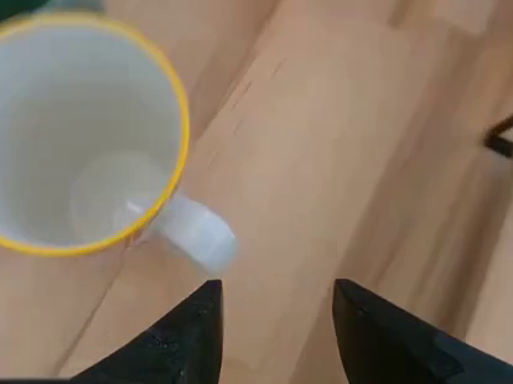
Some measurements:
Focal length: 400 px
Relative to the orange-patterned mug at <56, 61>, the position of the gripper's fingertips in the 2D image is lower.
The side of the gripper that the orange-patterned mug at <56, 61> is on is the left.
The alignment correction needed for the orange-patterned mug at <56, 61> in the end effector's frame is 83 millimetres to the left and 61 millimetres up.
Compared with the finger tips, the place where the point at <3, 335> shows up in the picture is lower.
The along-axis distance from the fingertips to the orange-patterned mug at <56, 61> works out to 66 millimetres.
